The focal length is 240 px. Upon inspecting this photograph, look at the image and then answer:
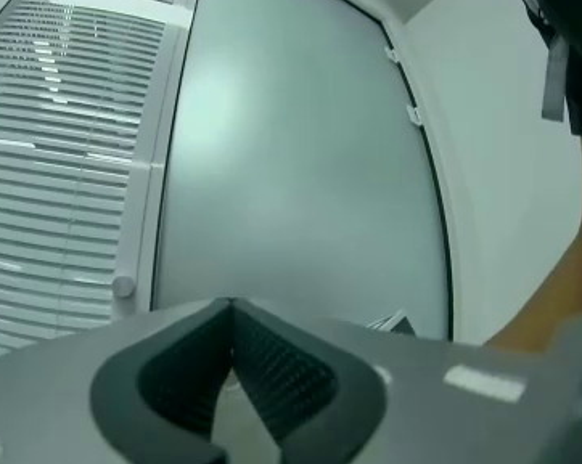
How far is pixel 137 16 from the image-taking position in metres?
0.323

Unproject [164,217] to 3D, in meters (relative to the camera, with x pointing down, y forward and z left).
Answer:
(-0.018, 0.352, 0.199)

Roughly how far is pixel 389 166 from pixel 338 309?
1.382ft

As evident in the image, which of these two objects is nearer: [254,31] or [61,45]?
[61,45]

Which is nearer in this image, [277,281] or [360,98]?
[277,281]

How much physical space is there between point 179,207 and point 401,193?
592 mm

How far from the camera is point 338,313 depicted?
51.6 cm

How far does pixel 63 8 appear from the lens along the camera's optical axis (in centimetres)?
22.7

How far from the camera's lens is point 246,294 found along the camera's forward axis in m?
0.416

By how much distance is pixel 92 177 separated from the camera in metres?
0.287

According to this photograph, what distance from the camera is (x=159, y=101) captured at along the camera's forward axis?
349mm

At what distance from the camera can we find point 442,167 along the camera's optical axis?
2.667 feet

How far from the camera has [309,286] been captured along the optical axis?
48.6 cm

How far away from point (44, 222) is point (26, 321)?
0.495 feet

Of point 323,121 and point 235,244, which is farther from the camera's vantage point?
point 323,121

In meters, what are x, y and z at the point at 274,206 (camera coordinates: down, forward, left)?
(-0.049, 0.466, 0.031)

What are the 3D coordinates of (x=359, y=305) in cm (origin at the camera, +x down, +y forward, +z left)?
(16.4, 54.9, -15.2)

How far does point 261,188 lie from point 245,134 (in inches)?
4.64

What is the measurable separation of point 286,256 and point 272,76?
1.394 feet

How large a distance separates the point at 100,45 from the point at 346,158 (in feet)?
2.010

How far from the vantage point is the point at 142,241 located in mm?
320
